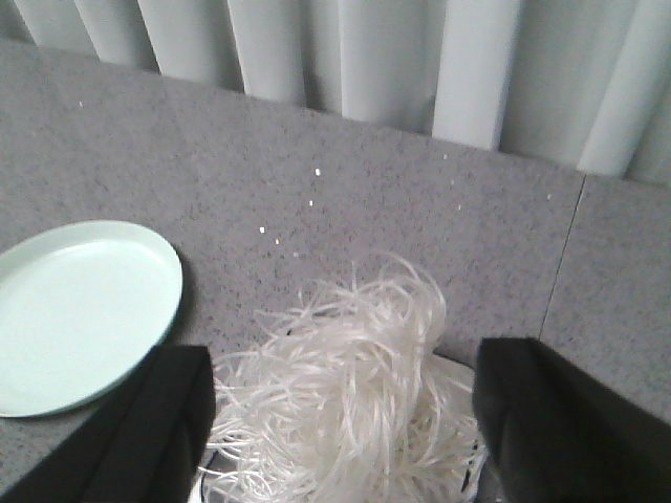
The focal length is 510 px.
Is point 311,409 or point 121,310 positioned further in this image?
point 121,310

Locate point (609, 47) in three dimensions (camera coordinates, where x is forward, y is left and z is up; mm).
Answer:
(453, -241, 167)

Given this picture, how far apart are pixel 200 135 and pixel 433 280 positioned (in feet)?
0.997

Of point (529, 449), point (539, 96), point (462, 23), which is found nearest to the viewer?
point (529, 449)

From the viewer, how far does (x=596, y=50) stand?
46.3cm

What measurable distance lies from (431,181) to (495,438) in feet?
1.422

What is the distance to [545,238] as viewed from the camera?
451 mm

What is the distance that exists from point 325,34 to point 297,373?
446 millimetres

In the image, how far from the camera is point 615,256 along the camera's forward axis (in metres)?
0.435

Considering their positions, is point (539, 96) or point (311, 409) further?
point (539, 96)

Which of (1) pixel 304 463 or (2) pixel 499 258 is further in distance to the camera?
(2) pixel 499 258

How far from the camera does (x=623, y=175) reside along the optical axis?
504 mm

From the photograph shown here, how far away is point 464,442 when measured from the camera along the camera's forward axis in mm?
299

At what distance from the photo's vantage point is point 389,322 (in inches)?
9.96

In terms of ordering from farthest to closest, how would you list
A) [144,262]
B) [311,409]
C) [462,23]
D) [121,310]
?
[462,23] > [144,262] > [121,310] > [311,409]

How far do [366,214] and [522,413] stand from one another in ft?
1.316

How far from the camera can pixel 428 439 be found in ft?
0.864

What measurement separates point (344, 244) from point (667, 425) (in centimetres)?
38.2

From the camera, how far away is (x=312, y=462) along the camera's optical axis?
0.233m

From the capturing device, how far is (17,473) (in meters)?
0.338

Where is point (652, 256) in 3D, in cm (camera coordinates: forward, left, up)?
(43.4, -26.7, -1.4)

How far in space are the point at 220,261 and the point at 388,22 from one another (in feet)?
0.965

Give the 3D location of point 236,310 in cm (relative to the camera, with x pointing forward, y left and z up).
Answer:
(41.2, 7.6, -5.7)
